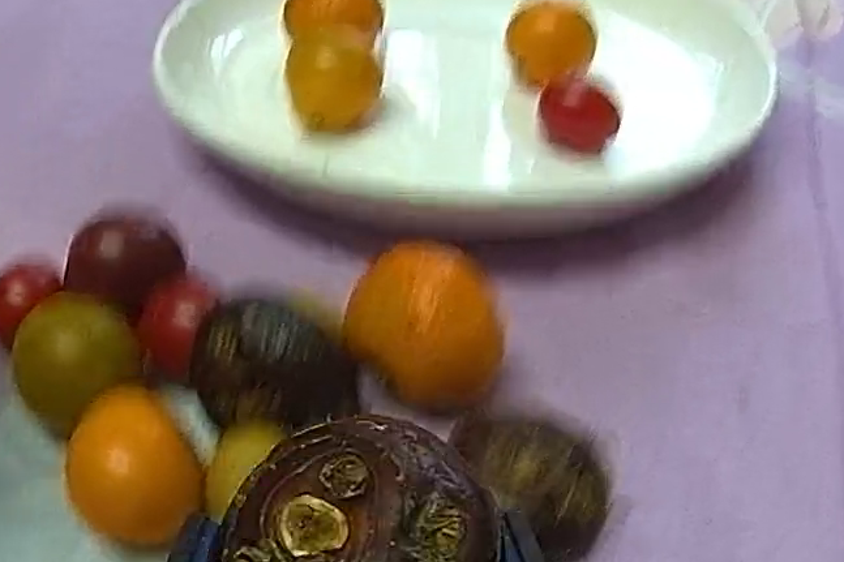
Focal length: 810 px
If a crop box centered on the small red tomato at column 582, row 116 were slid until it was centered on the orange at column 422, row 310, would it slide left or right?
1) right
2) left
2
Should I advise someone starting from the orange at column 422, row 310 to search to the right in the image for the small red tomato at column 582, row 116?
1) no
2) yes
2
